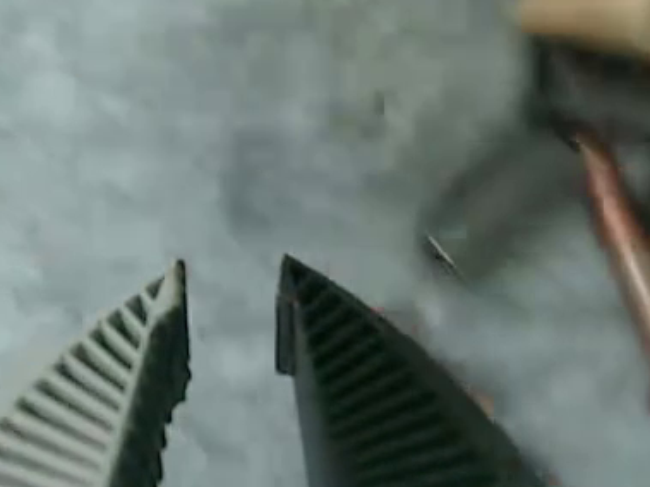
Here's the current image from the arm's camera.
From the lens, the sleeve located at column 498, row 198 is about 15.4cm away.
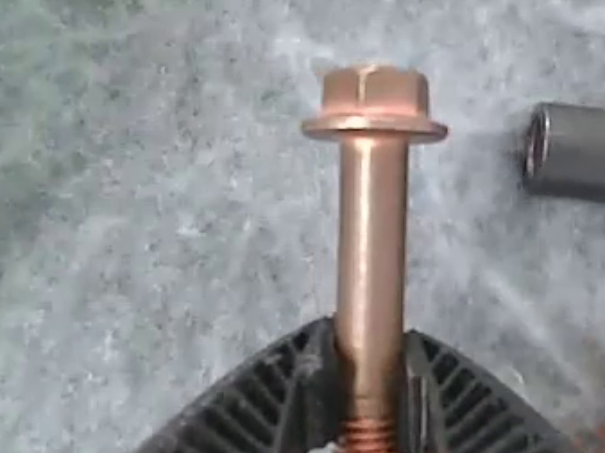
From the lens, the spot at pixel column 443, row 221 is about 16.6cm away.
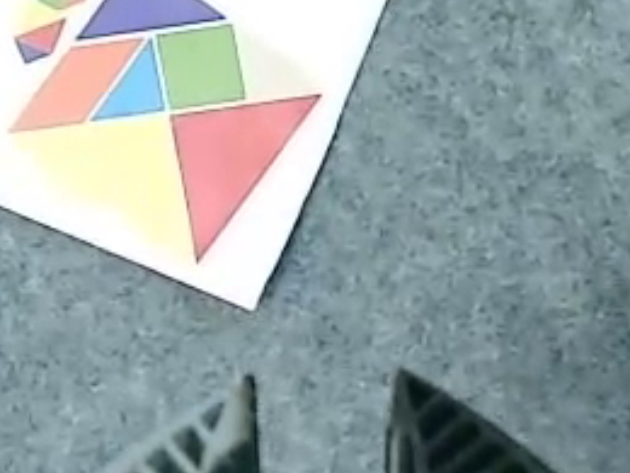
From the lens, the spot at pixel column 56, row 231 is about 23.2cm away.
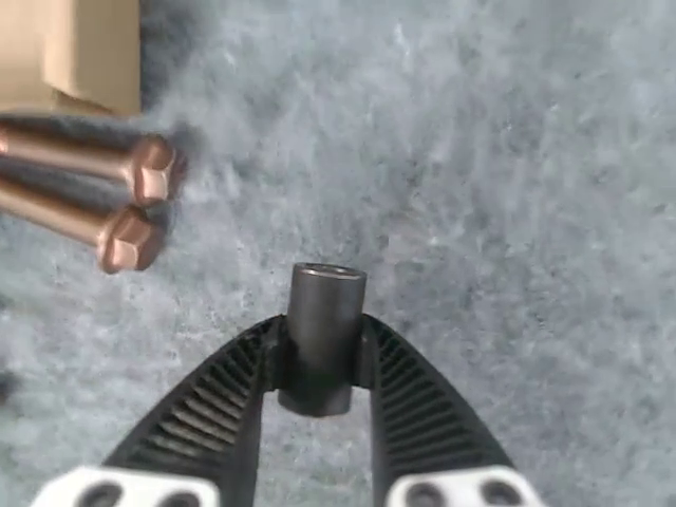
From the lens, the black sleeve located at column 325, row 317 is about 11.2cm away.
